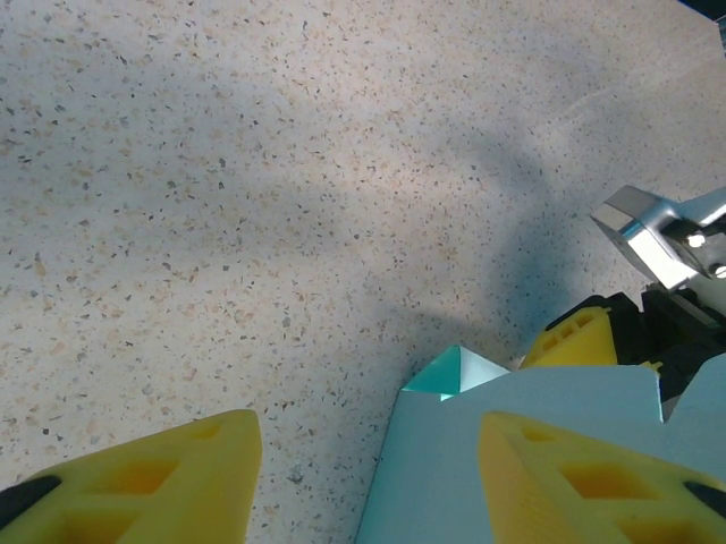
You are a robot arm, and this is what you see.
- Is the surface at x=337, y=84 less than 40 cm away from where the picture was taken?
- Yes
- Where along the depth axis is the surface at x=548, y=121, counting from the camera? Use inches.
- It's 14.1 in away.
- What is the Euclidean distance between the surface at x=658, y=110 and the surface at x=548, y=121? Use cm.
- The distance is about 19.7 cm.
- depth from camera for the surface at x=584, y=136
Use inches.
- The camera is 15.0 in from the surface at x=584, y=136.
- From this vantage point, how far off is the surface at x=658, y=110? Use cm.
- Its depth is about 46.1 cm.
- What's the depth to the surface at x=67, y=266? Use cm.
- 17.5 cm or so.
